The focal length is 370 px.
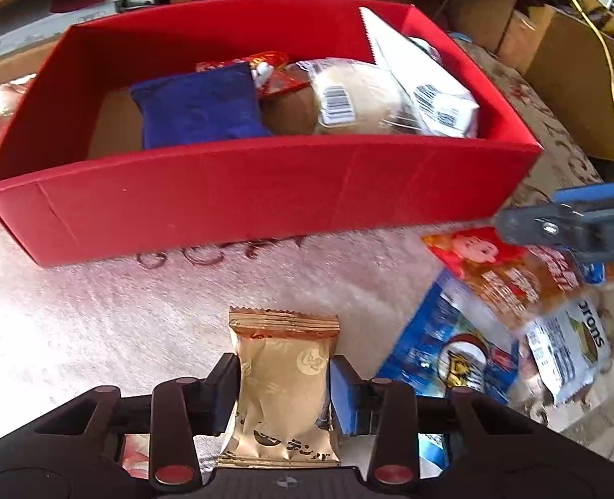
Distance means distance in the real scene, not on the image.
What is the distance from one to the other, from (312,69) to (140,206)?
146 mm

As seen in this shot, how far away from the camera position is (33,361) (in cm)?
14.5

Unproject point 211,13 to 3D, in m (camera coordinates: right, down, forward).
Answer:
(-0.070, -0.182, 0.238)

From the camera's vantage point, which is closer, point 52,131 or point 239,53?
point 52,131

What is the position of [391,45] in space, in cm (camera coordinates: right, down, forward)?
(5.9, -14.0, 22.4)

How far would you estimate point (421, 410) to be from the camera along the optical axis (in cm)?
8.8

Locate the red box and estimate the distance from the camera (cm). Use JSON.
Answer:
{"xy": [238, 197], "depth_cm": 16.3}

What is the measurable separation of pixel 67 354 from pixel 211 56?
243mm

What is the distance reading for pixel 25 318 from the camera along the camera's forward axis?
0.510 feet

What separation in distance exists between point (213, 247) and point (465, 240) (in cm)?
13.6

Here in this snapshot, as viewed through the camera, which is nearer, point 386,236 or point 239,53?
point 386,236

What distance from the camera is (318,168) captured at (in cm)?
15.7

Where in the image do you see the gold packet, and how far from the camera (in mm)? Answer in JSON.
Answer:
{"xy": [283, 382], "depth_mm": 142}

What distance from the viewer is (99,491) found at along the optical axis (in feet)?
0.150

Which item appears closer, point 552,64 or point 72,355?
point 72,355

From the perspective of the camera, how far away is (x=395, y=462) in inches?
2.44

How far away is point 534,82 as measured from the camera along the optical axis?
1.278 feet

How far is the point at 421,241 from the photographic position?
0.695ft

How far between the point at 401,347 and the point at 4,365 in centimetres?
20.5
